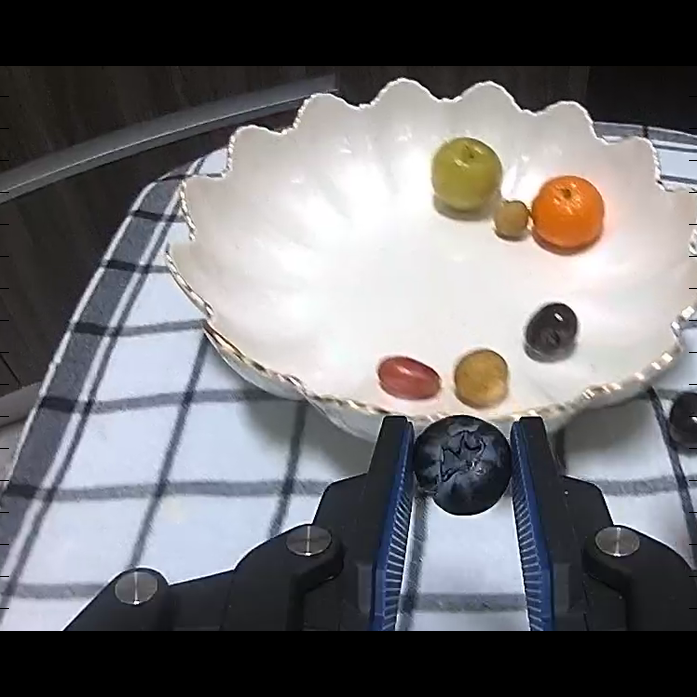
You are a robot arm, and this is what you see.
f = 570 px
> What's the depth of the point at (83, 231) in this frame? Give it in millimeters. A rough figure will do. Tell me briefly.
Around 702 mm.
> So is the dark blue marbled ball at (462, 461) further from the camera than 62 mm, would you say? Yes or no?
yes
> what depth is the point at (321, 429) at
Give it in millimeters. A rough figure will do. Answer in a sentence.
That's 275 mm.
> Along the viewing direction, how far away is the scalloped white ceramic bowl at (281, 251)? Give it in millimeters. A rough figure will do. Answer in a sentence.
That's 341 mm.
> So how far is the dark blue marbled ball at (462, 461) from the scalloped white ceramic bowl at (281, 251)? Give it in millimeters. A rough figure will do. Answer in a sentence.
That's roughly 249 mm.
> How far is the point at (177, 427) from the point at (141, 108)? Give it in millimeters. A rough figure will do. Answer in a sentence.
It's about 502 mm.
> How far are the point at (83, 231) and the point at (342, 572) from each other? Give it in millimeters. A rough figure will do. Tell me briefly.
Roughly 742 mm in a straight line.
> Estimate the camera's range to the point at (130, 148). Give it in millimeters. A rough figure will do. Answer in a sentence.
Its depth is about 649 mm.
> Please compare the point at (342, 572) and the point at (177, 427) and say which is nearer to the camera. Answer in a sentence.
Pretty sure it's the point at (342, 572).
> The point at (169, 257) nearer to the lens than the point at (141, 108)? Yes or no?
yes
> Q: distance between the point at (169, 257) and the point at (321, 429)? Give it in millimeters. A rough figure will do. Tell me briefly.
Roughly 108 mm in a straight line.
